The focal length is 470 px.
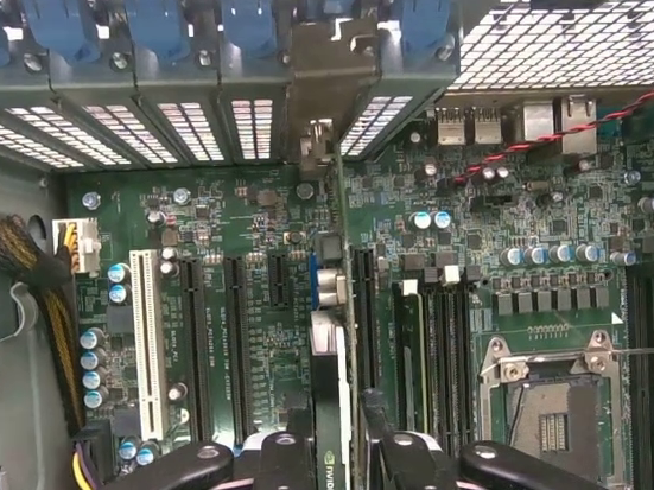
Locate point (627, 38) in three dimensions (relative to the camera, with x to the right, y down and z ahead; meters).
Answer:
(0.098, -0.068, 0.158)

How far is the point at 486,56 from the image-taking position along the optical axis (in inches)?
6.49

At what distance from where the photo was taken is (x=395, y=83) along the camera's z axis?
0.126 m

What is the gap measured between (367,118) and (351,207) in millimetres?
76

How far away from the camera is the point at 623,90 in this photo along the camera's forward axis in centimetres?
21.3

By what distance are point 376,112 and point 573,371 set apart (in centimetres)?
17.8

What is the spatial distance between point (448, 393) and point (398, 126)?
0.135 m

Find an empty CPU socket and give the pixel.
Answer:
(553, 409)

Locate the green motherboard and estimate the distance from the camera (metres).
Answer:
(227,325), 0.219 metres

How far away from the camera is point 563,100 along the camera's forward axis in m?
0.213

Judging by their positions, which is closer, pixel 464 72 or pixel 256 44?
pixel 256 44

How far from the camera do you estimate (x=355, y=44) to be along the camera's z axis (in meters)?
0.119

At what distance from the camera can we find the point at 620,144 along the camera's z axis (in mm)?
249

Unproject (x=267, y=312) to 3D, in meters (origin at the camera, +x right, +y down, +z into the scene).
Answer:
(-0.029, 0.032, 0.222)

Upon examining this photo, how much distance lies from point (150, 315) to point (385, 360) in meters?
0.113

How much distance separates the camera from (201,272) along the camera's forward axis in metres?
0.217

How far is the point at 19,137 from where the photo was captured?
0.483ft

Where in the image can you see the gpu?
[330,362]

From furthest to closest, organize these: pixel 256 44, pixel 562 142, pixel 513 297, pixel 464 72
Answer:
pixel 513 297, pixel 562 142, pixel 464 72, pixel 256 44

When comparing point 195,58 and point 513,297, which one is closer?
point 195,58
